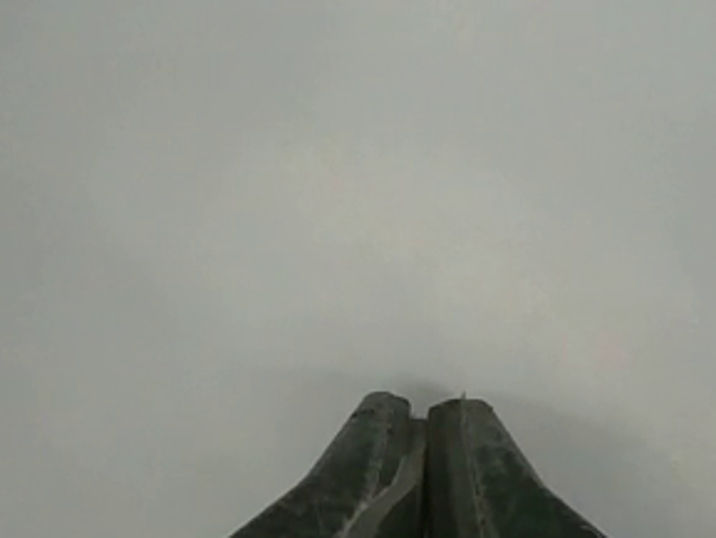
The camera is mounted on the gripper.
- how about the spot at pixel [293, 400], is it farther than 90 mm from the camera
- Yes.
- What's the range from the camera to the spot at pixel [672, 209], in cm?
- 15.2 cm.
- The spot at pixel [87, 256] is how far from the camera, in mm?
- 164 mm.
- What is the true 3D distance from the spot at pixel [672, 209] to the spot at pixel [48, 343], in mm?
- 94 mm.
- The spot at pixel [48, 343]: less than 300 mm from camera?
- Yes.
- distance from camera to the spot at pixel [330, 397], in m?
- 0.155 m.
